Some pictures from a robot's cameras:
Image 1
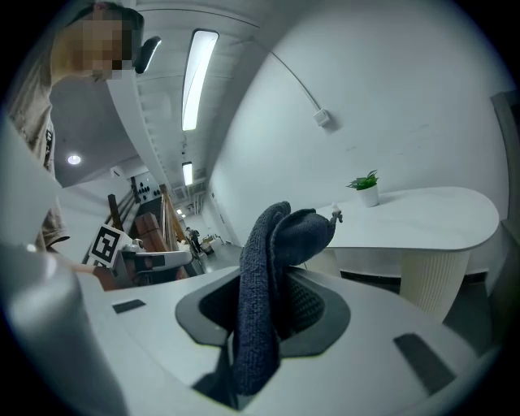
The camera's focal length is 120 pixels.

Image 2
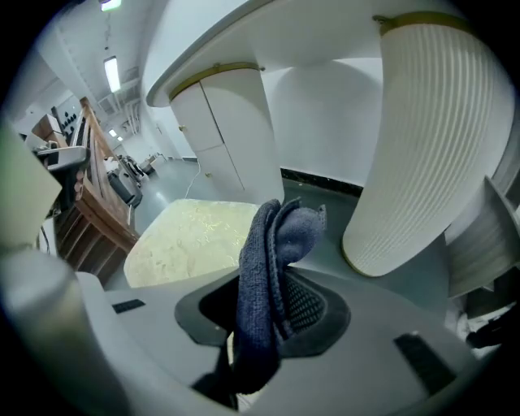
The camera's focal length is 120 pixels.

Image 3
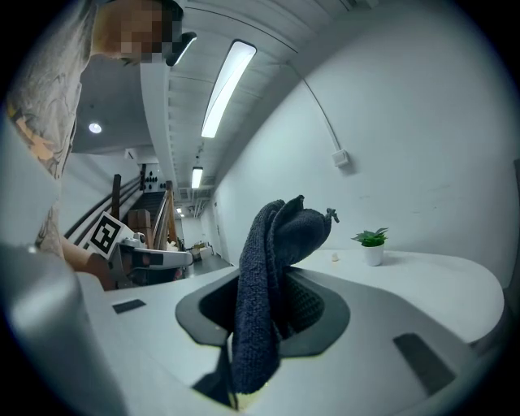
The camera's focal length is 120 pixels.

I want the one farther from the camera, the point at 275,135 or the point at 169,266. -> The point at 275,135
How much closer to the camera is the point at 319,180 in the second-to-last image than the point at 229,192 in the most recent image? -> 1692 millimeters
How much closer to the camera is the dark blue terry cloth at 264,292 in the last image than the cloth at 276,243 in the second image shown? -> 29 millimeters
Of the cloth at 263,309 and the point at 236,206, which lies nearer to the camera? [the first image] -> The cloth at 263,309
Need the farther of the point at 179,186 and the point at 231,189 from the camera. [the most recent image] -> The point at 179,186
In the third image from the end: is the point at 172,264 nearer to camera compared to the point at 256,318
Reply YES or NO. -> NO
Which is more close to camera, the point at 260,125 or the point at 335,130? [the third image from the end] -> The point at 335,130
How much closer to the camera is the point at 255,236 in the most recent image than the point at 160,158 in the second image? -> 3094 millimeters
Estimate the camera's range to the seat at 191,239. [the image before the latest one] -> Approx. 184 millimeters
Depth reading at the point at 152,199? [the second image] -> Approx. 1504 millimeters
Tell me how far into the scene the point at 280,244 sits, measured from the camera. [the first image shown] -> Approx. 98 millimeters
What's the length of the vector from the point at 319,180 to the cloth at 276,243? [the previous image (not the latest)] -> Approx. 812 millimeters
